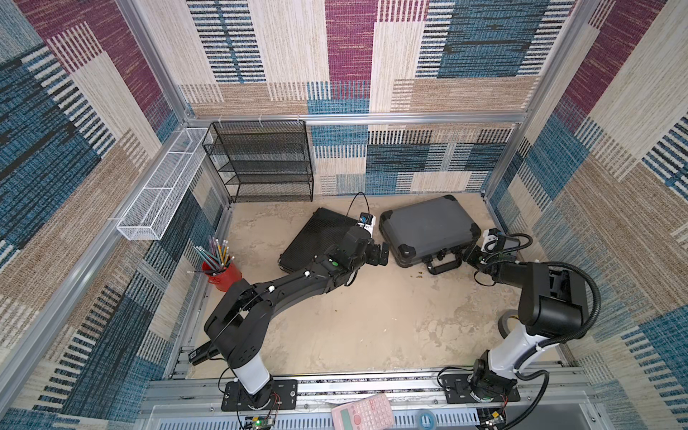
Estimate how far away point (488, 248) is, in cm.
89.1
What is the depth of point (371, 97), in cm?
91.6
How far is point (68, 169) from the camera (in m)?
0.553
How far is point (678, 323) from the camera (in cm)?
54.7
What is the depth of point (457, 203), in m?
1.077
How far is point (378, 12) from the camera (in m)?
0.723
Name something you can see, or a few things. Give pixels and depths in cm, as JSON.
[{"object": "blue tape roll", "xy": [427, 420], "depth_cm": 71.2}, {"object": "bundle of coloured pencils", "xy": [221, 259], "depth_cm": 90.2}, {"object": "black mesh shelf rack", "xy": [254, 161], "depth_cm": 111.3}, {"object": "white wire mesh basket", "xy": [151, 213], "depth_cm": 72.1}, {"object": "black poker set case", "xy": [309, 240], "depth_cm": 102.5}, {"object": "pink calculator", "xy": [374, 413], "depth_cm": 71.0}]
